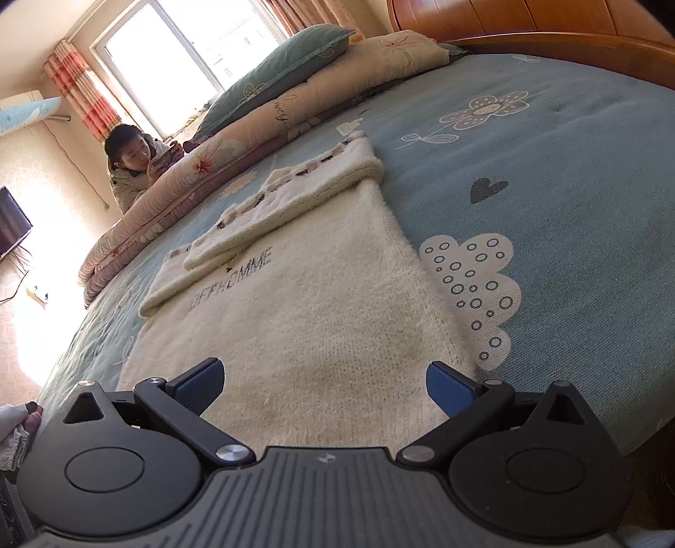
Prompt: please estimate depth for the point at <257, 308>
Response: 0.297 meters

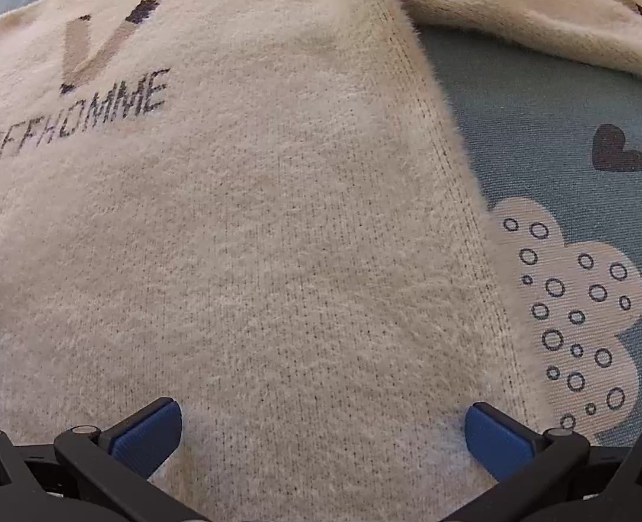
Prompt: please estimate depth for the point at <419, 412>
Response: 0.142 meters

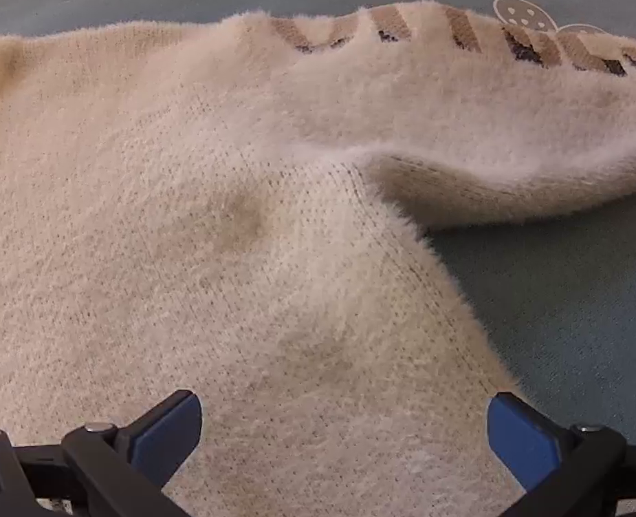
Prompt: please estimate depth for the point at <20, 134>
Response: 0.247 meters

